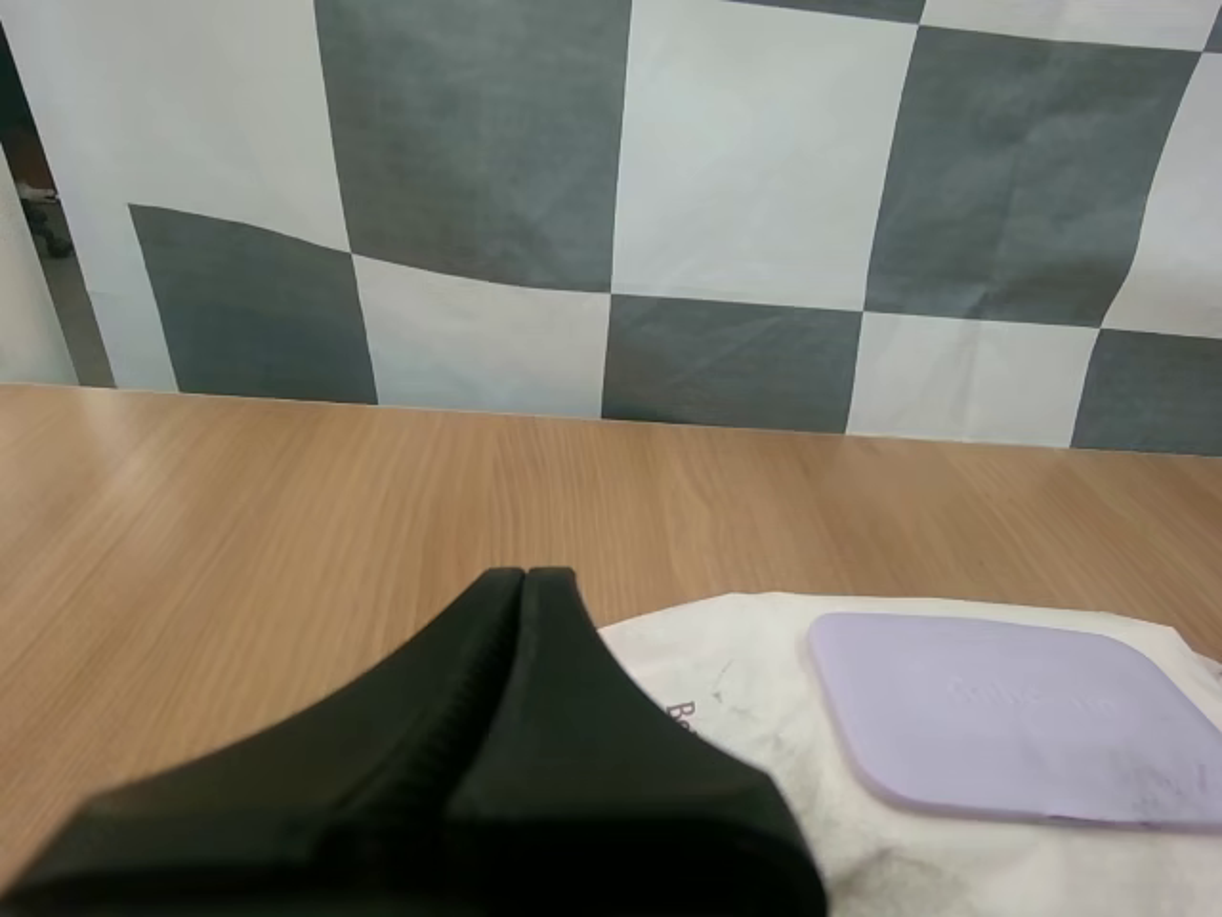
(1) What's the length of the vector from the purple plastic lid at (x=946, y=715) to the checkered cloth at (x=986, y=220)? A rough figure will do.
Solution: roughly 349 millimeters
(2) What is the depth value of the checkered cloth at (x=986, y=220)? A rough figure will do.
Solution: The depth is 436 millimeters.
